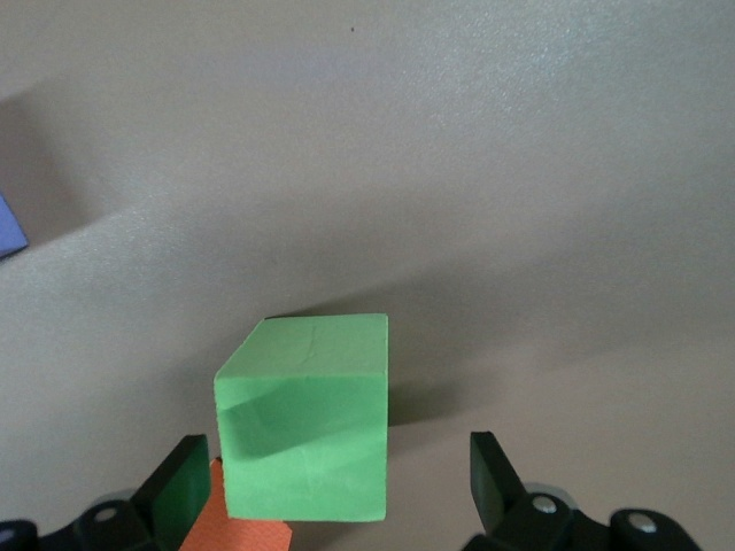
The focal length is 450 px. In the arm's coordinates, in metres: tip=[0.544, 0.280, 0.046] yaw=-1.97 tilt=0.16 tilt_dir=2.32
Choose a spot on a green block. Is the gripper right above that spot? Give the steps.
Green block: at (303, 431)
Where the gripper would land: (341, 438)
Error right in the image ≈ -0.010 m
Error up in the image ≈ 0.015 m
Image right, in the arm's axes = (cos(yaw), sin(yaw)) = (cos(-1.97), sin(-1.97)) = (-0.389, -0.921)
Image up, in the arm's axes = (-sin(yaw), cos(yaw)) = (0.921, -0.389)
Move = error right × image right + error up × image up = -0.010 × (-0.389, -0.921) + 0.015 × (0.921, -0.389) = (0.018, 0.003) m
Goal = tip + move = (0.544, 0.280) + (0.018, 0.003) = (0.562, 0.283) m
Distance to move = √(0.018² + 0.003²) = 0.018 m
Lined up (within 0.02 m)? 0.018 < 0.02, so yes
